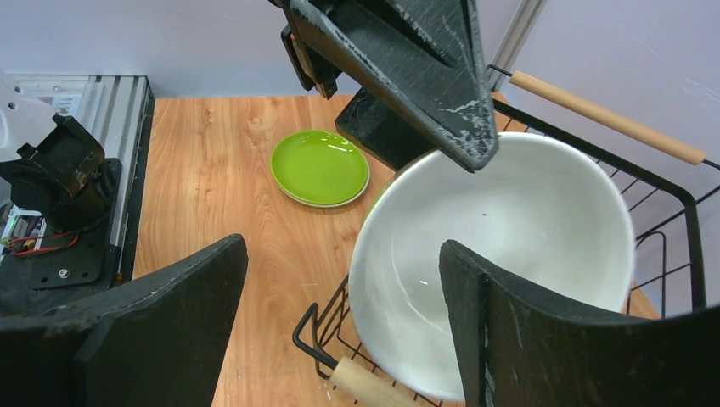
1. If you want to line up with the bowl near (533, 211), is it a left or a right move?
right
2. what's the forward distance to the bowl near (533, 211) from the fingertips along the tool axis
about 19 millimeters
